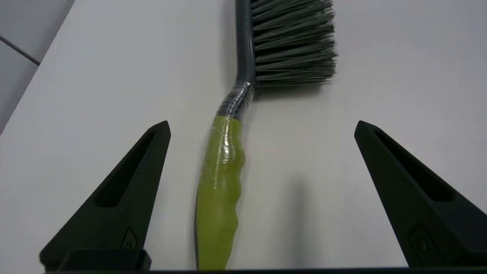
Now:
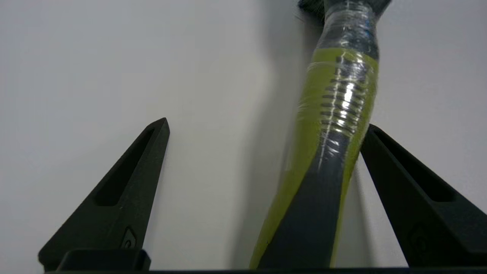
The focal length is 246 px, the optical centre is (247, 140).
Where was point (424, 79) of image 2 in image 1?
[360, 105]
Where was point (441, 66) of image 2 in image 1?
[376, 91]
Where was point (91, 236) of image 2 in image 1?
on the gripper
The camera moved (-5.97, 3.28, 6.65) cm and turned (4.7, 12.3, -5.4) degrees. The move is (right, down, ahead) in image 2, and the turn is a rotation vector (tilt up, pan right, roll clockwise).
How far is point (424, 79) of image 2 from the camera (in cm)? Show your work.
In image 1: (360, 105)
Lens distortion: small
With the camera's turn undone = (360, 105) rotated by (-4.7, -12.3, 5.4) degrees = (302, 135)
Disparity in x = 302 − 424 = -122 px
Pixels from centre = 302 − 247 = 55 px
Depth = (focal length × move right − pixels from centre × move ahead) ÷ disparity = (246 × (-5.97) − 55 × 6.65) ÷ (-122) = (-1468.62 − 365.75) ÷ (-122) = -1834.37 ÷ (-122) = 15.0 cm
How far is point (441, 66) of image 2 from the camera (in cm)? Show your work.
In image 1: (376, 91)
Lens distortion: small
With the camera's turn undone = (376, 91) rotated by (-4.7, -12.3, 5.4) degrees = (316, 124)
Disparity in x = 316 − 441 = -125 px
Pixels from centre = 316 − 247 = 69 px
Depth = (focal length × move right − pixels from centre × move ahead) ÷ disparity = (246 × (-5.97) − 69 × 6.65) ÷ (-125) = (-1468.62 − 458.85) ÷ (-125) = -1927.47 ÷ (-125) = 15.4 cm
